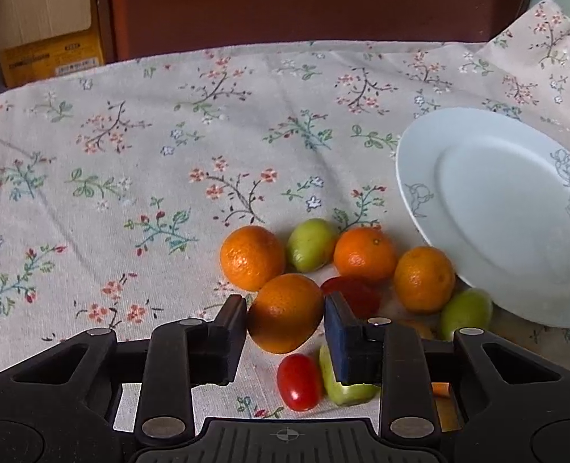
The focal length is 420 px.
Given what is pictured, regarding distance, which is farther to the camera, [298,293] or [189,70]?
[189,70]

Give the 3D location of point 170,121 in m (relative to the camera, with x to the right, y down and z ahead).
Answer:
(-0.082, -0.078, 0.290)

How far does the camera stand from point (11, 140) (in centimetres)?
25.9

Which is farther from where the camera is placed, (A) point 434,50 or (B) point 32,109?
(A) point 434,50

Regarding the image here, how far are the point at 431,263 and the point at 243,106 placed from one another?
18.3 centimetres

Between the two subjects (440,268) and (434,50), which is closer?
(440,268)

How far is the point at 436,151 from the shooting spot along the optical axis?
0.289m

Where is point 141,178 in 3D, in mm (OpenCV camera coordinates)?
(-90, -32, 254)

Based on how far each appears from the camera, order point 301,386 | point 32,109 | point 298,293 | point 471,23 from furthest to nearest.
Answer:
1. point 471,23
2. point 32,109
3. point 301,386
4. point 298,293

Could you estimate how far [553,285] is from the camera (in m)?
0.229

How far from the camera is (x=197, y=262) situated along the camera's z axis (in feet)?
0.730

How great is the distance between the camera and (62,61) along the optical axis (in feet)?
1.362

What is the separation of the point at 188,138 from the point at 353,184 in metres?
0.117

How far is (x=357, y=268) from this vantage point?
0.692 feet

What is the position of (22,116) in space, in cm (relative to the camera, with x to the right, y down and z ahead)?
(-20.2, -8.5, 27.2)

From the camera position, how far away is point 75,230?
22.3cm

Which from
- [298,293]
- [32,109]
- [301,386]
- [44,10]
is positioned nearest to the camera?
[298,293]

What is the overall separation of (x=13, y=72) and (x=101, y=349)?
46.1 cm

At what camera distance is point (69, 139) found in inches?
10.55

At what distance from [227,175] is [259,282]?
89 mm

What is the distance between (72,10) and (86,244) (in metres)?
0.299

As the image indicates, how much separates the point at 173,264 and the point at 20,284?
8.8 cm

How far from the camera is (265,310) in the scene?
14.8 cm
